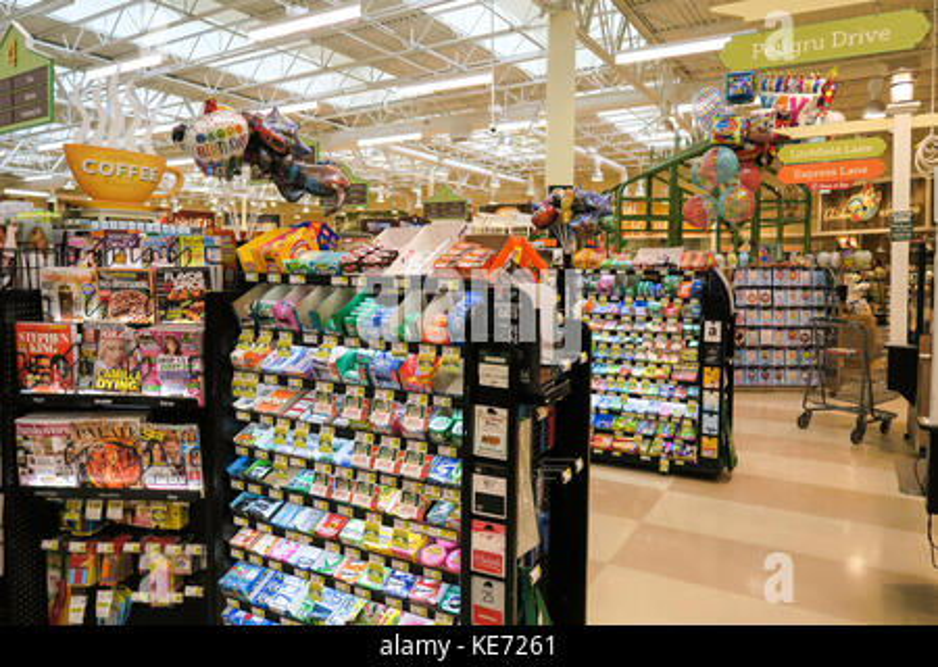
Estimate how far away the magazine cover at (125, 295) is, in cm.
299.6
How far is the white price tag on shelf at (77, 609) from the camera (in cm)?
312.0
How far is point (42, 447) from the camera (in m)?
2.99
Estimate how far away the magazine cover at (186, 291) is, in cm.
300.0
